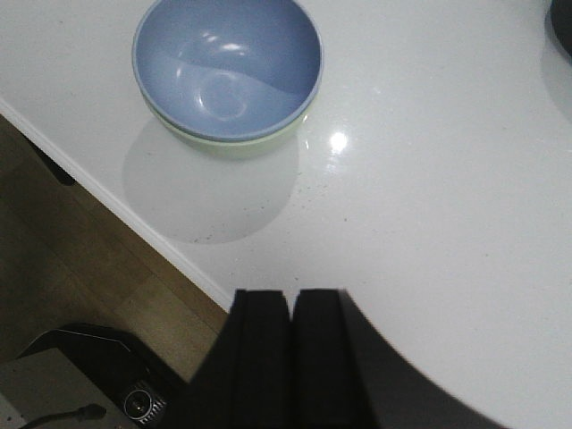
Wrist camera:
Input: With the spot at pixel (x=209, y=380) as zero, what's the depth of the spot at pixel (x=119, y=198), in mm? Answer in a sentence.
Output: How much farther the spot at pixel (x=119, y=198) is than the spot at pixel (x=209, y=380) from the camera: 262 mm.
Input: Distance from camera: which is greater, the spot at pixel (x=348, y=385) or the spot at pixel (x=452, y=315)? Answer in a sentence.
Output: Of the pair the spot at pixel (x=348, y=385) and the spot at pixel (x=452, y=315), the one farther out is the spot at pixel (x=452, y=315).
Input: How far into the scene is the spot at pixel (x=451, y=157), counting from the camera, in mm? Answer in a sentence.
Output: The spot at pixel (x=451, y=157) is at a depth of 375 mm.
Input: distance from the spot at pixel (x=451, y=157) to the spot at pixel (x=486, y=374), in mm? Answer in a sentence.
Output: As the crow flies, the spot at pixel (x=451, y=157) to the spot at pixel (x=486, y=374) is 171 mm.
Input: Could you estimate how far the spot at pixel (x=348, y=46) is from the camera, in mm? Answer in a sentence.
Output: In camera coordinates, the spot at pixel (x=348, y=46) has a depth of 420 mm.
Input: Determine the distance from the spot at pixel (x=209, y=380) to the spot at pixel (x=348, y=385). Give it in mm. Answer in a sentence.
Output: Measured point to point, the spot at pixel (x=209, y=380) and the spot at pixel (x=348, y=385) are 25 mm apart.
